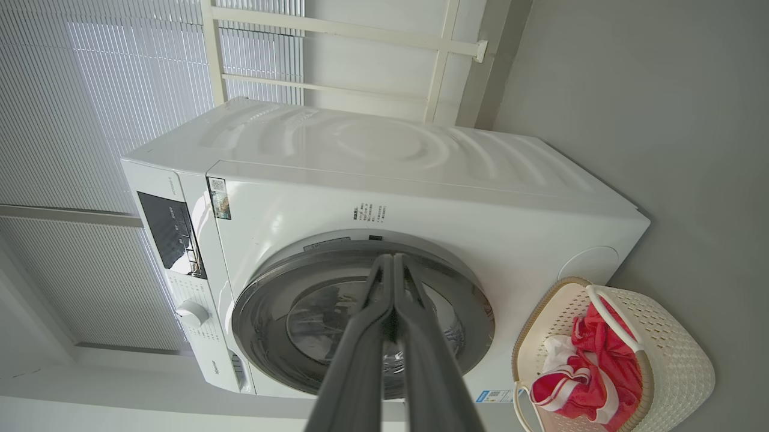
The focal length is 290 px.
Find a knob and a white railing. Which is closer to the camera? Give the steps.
Knob: pixel (190, 312), depth ≈ 55.2 cm
White railing: pixel (441, 44), depth ≈ 105.9 cm
Comparison: 55.2 < 105.9
Closer to the camera: knob
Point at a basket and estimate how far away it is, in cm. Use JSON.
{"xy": [674, 362], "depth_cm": 33.3}
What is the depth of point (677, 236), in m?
0.421
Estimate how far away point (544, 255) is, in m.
0.480
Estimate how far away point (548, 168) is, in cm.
58.2
